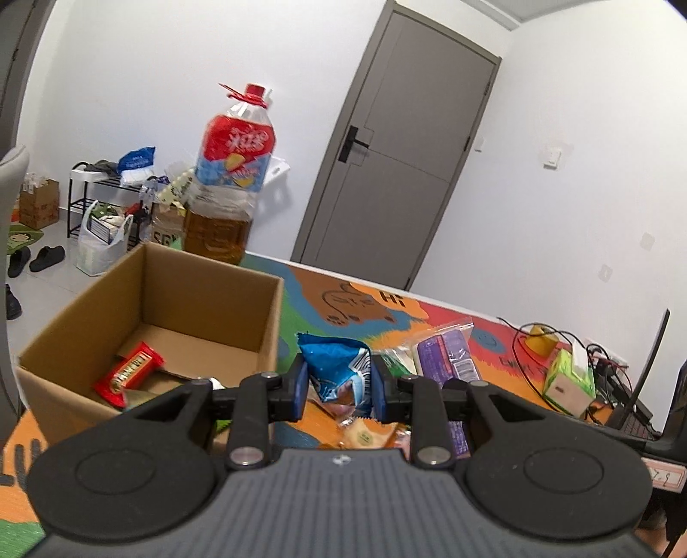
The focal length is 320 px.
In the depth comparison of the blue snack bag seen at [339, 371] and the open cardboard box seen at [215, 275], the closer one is the blue snack bag.
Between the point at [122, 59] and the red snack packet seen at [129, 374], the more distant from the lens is the point at [122, 59].
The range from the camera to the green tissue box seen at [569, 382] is 428 millimetres.
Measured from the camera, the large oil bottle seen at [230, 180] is 420 millimetres away.
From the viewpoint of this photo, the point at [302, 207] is 1921 millimetres away.
